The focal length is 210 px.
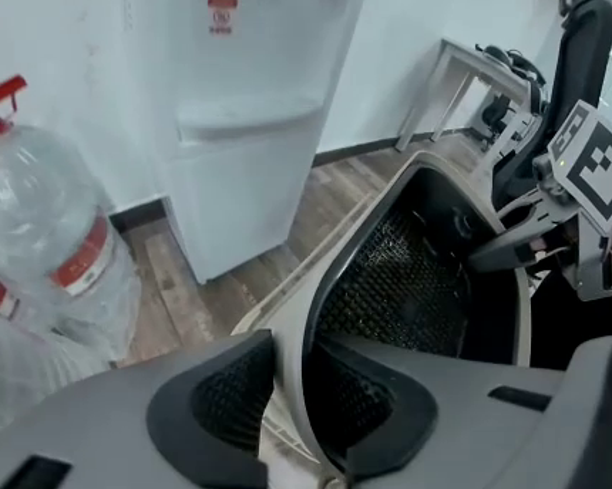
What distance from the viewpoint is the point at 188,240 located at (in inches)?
14.55

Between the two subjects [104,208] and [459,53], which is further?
[459,53]

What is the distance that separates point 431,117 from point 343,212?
52.46 inches

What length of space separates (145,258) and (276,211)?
41.8 centimetres

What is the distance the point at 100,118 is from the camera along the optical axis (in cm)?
29.5

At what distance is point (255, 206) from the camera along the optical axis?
1.393 ft

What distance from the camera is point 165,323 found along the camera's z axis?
464mm

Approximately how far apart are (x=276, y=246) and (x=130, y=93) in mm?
570

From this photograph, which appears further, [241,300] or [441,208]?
[241,300]

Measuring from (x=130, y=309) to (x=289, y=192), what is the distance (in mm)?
495

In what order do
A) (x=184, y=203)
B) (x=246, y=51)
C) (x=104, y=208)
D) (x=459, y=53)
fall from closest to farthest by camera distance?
(x=246, y=51) < (x=184, y=203) < (x=104, y=208) < (x=459, y=53)

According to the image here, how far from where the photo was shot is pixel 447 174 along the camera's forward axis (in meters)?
0.182

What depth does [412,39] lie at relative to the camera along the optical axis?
666 mm

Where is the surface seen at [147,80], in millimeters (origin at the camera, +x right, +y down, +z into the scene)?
(-155, -161, 143)

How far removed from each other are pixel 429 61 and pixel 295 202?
46.43 inches

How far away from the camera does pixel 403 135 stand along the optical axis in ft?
4.174

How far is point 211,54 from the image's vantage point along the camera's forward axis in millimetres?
175

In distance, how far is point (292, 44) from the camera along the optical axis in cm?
21.9

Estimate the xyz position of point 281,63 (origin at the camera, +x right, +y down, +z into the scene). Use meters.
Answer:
(-0.030, -0.250, 0.236)

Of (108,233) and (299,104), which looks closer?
(299,104)

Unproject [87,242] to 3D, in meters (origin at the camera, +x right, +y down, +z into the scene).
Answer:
(-0.399, 0.006, 0.284)

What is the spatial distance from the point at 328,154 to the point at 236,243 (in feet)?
2.275

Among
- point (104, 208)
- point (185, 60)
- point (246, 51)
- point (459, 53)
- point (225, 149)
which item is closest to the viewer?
point (185, 60)
